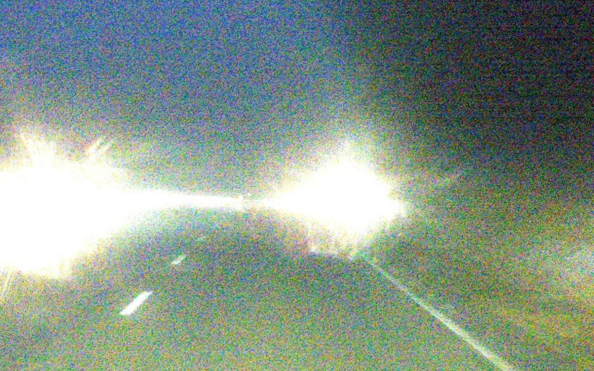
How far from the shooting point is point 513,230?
3437 cm

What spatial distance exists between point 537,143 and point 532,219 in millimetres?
12788

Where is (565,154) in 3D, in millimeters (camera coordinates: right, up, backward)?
(5938, 686, -40898)

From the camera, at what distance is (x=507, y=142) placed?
50.3m

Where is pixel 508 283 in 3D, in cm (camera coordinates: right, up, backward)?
(278, -128, -2425)

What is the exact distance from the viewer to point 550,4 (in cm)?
4499

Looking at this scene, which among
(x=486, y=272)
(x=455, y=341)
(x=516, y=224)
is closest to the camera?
(x=455, y=341)

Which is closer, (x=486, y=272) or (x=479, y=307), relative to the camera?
(x=479, y=307)

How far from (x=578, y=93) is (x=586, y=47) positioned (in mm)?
5565

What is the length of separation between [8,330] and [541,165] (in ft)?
81.4

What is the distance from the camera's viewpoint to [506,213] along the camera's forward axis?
125 ft

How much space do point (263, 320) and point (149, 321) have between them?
46.8 inches

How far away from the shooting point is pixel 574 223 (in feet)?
93.1

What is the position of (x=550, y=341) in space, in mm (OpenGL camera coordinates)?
(2231, -1365, -16246)

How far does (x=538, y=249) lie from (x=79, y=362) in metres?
14.2

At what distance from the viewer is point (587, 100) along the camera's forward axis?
42108 mm

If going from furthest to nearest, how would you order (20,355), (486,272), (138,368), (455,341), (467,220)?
(467,220) → (486,272) → (455,341) → (20,355) → (138,368)

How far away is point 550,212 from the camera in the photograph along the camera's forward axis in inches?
1232

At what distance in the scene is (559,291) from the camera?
22.1 m

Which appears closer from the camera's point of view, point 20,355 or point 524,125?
point 20,355

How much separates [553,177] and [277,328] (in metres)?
20.8

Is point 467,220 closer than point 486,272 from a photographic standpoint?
No

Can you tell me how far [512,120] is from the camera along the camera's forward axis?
1991 inches
